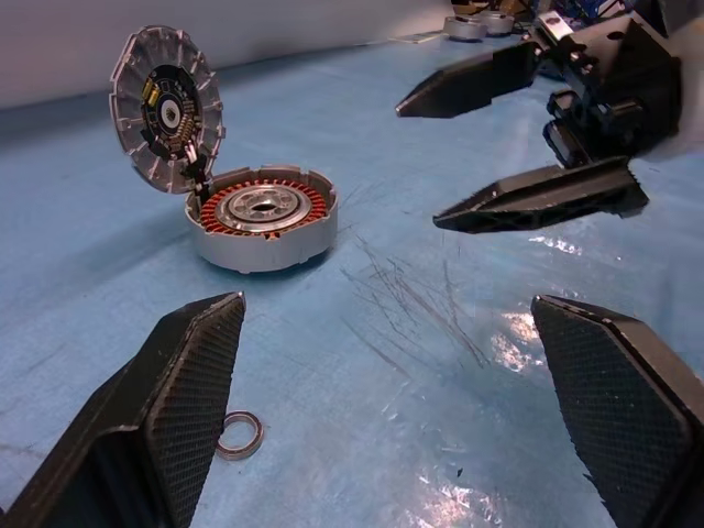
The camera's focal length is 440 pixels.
Q1. Find out if point x=462, y=395 is farther than 38 centimeters from the camera
A1. No.

Q2. Find out if point x=36, y=213 is farther than 20 centimeters from the camera
A2. Yes.

Q3. Find out if point x=163, y=352 is farther than 3 centimeters from the camera
A3. Yes.

Q4. Find out if point x=466, y=474 is farther than 30 centimeters from the camera
A4. No.

Q5. Find out if point x=644, y=461 is farther than 3 centimeters from the camera
A5. Yes.

Q6. Find out if point x=443, y=466 is farther than 7 centimeters from the camera
A6. Yes.

